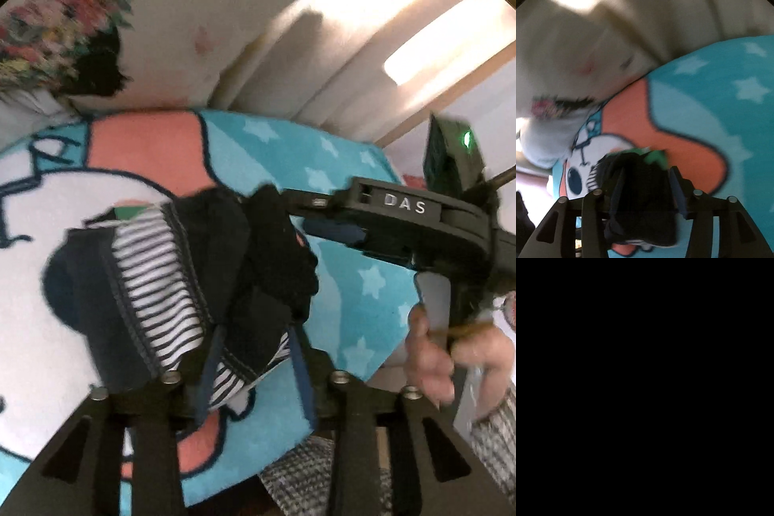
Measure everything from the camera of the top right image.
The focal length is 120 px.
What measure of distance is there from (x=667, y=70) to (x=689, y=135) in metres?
0.128

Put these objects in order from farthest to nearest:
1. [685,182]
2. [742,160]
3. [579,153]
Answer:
[579,153] → [742,160] → [685,182]

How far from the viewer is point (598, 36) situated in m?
0.130

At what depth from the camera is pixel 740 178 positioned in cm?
10.4

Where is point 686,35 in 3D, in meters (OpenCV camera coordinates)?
(0.083, -0.191, 0.186)

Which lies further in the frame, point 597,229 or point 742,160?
point 742,160

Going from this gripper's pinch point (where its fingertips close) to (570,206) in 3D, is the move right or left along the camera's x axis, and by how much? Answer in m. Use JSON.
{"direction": "left", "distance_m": 0.055}

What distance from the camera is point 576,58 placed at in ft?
0.446

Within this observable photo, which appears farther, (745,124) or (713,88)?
(713,88)

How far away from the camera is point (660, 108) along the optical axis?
195 millimetres

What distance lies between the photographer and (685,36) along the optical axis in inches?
7.35

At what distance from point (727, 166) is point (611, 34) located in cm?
24.7

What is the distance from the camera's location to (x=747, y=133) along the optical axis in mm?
114

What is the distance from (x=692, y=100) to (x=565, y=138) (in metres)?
0.360

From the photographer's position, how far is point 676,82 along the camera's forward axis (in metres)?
0.192

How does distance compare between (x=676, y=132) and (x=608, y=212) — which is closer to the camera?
(x=608, y=212)

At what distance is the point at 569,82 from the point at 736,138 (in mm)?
263

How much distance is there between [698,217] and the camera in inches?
2.01

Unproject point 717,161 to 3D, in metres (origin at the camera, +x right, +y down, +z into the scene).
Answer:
(0.090, 0.040, 0.129)

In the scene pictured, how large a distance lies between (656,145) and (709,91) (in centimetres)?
11.5

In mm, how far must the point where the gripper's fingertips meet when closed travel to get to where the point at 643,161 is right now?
19

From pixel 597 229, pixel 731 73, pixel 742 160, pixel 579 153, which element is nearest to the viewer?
pixel 597 229

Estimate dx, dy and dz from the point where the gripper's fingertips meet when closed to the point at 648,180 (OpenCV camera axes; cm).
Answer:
(0.1, 1.5, 0.3)

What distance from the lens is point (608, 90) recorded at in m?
0.247

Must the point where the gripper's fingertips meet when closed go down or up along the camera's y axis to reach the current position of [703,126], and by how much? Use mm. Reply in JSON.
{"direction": "up", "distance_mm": 47}

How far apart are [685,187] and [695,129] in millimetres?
96

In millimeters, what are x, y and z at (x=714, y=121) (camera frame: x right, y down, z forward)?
(92, -11, 144)
